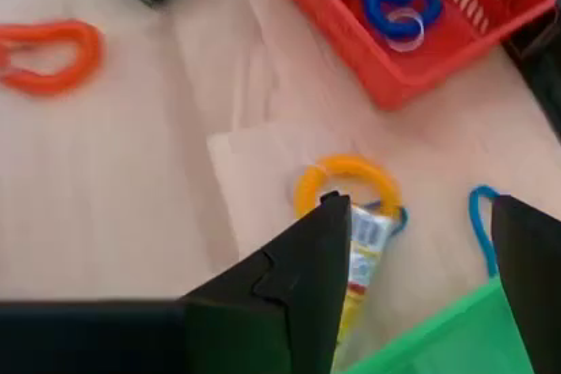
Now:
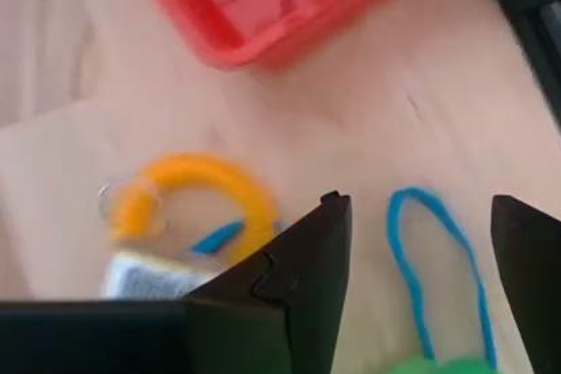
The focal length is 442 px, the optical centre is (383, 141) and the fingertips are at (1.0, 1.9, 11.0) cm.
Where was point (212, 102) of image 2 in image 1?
[352, 128]
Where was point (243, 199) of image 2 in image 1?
[380, 186]
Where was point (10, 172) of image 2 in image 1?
[224, 161]
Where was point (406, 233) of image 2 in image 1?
[479, 218]
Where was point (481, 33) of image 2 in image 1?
[517, 101]
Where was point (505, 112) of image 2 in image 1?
[534, 147]
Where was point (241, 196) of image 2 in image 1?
[379, 184]
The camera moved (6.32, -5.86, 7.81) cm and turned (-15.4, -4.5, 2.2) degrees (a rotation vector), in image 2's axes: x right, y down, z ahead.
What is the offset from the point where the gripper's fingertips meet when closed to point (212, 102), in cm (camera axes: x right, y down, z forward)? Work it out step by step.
Match in image 1: (352, 128)
Lens distortion: small
Corrected for the turn = (352, 128) rotated by (15.4, 4.5, -2.2) degrees = (383, 6)
Parallax in x = 383 − 212 = 171 px
Pixels from centre = 383 − 383 = 0 px
Depth = (focal length × move right − pixels from centre × move ahead) / parallax = (442 × 6.32 − 0 × 7.81) / 171 = (2793.44 − 0) / 171 = 2793.44 / 171 = 16.3 cm
Right of the camera = (x − centre x) × depth / focal length = (212 − 383) × 16.3 / 442 = -6.3 cm
Down from the camera = (y − centre y) × depth / focal length = (102 − 141) × 16.3 / 442 = -1.4 cm
Offset = (right, down, depth) − fingertips = (-6.3, -1.4, 16.3) − (1.0, 1.9, 11.0) = (-7.3, -3.3, 5.3) cm
Would closing now pinch that exact spot? no
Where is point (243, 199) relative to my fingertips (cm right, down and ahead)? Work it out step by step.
Match in image 1: (380, 186)
Lens distortion: small
Corrected for the turn = (380, 186) rotated by (15.4, 4.5, -2.2) degrees = (415, 66)
Parallax in x = 415 − 243 = 172 px
Pixels from centre = 415 − 383 = 32 px
Depth = (focal length × move right − pixels from centre × move ahead) / parallax = (442 × 6.32 − 32 × 7.81) / 172 = (2793.44 − 249.92) / 172 = 2543.52 / 172 = 14.8 cm
Right of the camera = (x − centre x) × depth / focal length = (243 − 383) × 14.8 / 442 = -4.7 cm
Down from the camera = (y − centre y) × depth / focal length = (199 − 141) × 14.8 / 442 = 1.9 cm
Offset = (right, down, depth) − fingertips = (-4.7, 1.9, 14.8) − (1.0, 1.9, 11.0) = (-5.7, 0.0, 3.8) cm
Would closing now pinch that exact spot? no
